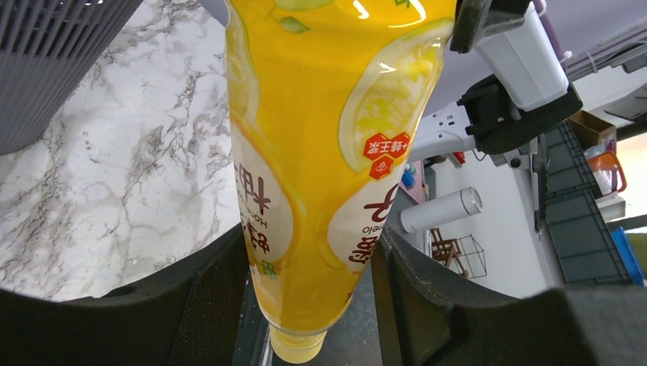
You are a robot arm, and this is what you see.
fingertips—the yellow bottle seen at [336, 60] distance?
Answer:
3.5 inches away.
